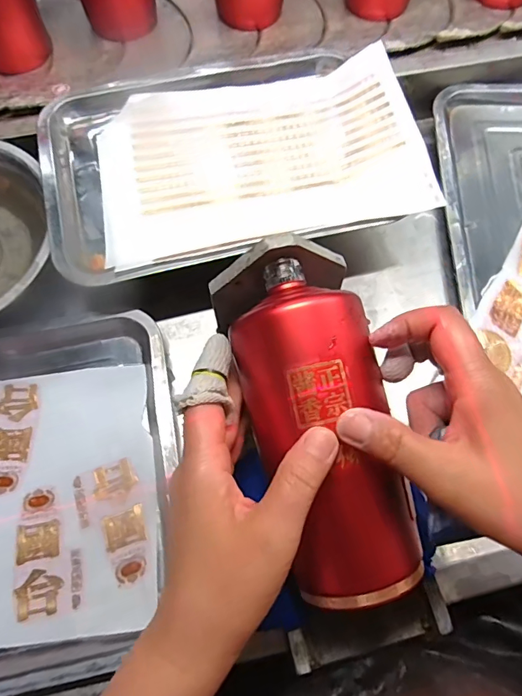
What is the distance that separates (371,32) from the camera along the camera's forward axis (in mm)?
500

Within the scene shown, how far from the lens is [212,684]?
0.201 metres

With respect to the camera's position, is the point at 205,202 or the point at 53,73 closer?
the point at 205,202

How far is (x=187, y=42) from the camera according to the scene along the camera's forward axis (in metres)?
0.500

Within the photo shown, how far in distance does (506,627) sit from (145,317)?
0.381 metres

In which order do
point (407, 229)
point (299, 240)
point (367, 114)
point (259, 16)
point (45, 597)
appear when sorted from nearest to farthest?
1. point (299, 240)
2. point (45, 597)
3. point (367, 114)
4. point (407, 229)
5. point (259, 16)

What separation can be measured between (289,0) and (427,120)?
224 millimetres

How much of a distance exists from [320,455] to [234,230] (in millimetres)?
226

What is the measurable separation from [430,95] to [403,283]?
0.237 m

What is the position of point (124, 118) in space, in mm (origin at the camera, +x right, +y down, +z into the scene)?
(-128, -214, 413)

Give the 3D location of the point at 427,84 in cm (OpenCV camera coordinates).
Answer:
(18.0, -28.5, 47.9)

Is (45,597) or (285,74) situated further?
(285,74)

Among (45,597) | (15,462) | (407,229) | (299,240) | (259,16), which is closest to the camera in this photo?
(299,240)

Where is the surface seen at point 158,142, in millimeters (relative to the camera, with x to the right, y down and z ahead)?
(-95, -190, 410)

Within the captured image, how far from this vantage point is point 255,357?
10.19 inches

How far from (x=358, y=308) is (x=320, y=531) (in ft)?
0.432

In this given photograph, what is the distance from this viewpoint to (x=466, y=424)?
216 mm

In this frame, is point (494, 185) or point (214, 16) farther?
point (214, 16)

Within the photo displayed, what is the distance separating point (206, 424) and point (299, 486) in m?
0.059

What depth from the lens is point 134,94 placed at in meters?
0.420

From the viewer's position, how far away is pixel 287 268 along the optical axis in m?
0.283

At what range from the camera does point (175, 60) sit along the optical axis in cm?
48.9

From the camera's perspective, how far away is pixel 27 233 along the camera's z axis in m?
0.427
